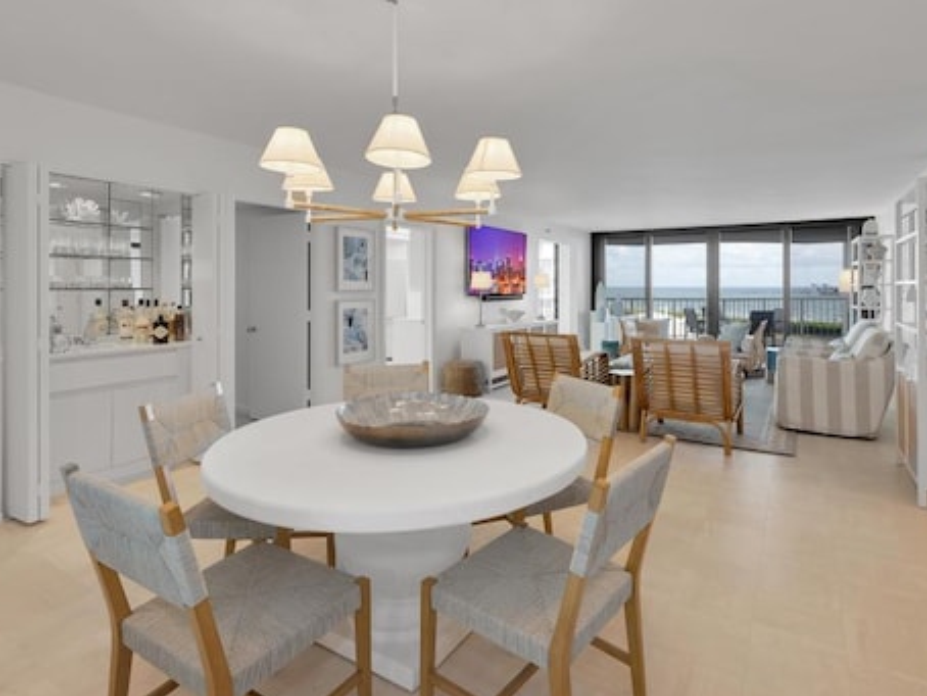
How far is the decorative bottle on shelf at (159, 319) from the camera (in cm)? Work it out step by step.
Edge pixels: (157, 299), (156, 344)
Physical span ≈ 31.3 cm
Apparent span = √((157 − 156)² + (344 − 299)²) = 45 px
Focal length ≈ 560 px
Depth = focal length × physical span ÷ apparent span = 560 × 31.3 ÷ 45 = 389.5 cm
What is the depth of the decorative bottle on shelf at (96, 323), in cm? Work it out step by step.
Edge pixels: (102, 299), (89, 344)
Physical span ≈ 32.0 cm
Apparent span = √((102 − 89)² + (344 − 299)²) = 47 px
Depth = focal length × physical span ÷ apparent span = 560 × 32.0 ÷ 47 = 381.3 cm
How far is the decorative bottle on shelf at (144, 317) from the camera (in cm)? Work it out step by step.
Edge pixels: (143, 298), (143, 342)
Physical span ≈ 30.4 cm
Apparent span = 342 − 298 = 44 px
Depth = focal length × physical span ÷ apparent span = 560 × 30.4 ÷ 44 = 386.9 cm
